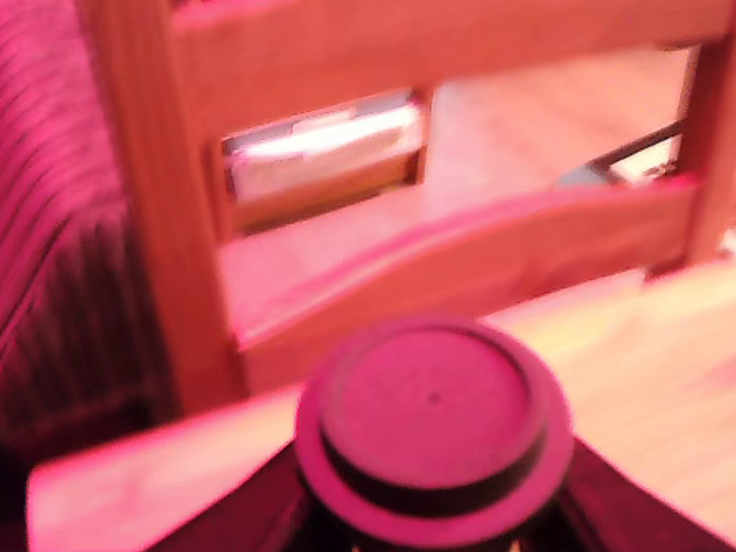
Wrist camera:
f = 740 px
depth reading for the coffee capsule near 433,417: 8.6 cm
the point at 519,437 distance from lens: 8.4 cm
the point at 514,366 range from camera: 9.2 cm
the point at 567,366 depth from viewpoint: 17.0 cm
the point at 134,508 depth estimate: 14.5 cm
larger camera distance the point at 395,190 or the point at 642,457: the point at 395,190
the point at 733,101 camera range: 39.6 cm
